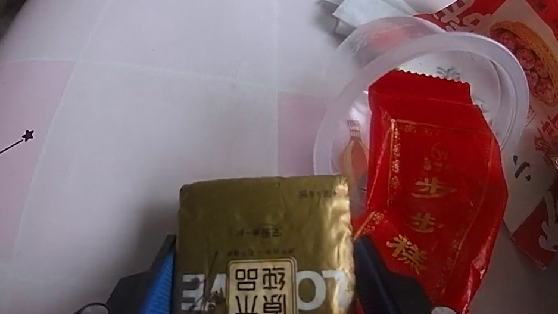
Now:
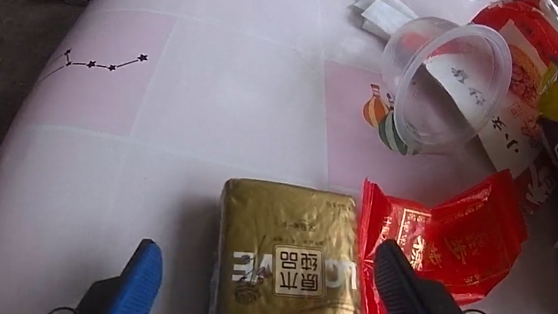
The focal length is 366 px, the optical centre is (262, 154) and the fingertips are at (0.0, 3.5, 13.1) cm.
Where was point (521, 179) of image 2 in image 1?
[534, 217]
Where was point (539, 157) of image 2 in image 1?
out of view
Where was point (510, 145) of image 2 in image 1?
[519, 171]
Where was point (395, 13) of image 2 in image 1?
[377, 3]
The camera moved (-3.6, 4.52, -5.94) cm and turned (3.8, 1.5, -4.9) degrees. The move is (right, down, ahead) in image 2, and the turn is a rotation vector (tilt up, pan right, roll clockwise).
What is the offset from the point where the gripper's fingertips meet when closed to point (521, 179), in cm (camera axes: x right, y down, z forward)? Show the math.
In image 1: (534, 217)
Lens distortion: too large to triangulate
Estimated depth ≈ 21.4 cm
Right of the camera ≈ 18.6 cm
Down from the camera ≈ 1.7 cm
From the fingertips = (right, down, depth) - fingertips = (18.6, 1.7, 21.4) - (0.0, 3.5, 13.1) = (18.6, -1.8, 8.3) cm
If I closed now, would that point be between the fingertips? no
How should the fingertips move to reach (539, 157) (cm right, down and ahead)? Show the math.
In image 1: out of view, so can't triangulate
Estimated depth ≈ 22.7 cm
Right of the camera ≈ 21.8 cm
Down from the camera ≈ 0.2 cm
From the fingertips = (right, down, depth) - fingertips = (21.8, 0.2, 22.7) - (0.0, 3.5, 13.1) = (21.8, -3.3, 9.6) cm
If I closed now, would that point be between the fingertips? no
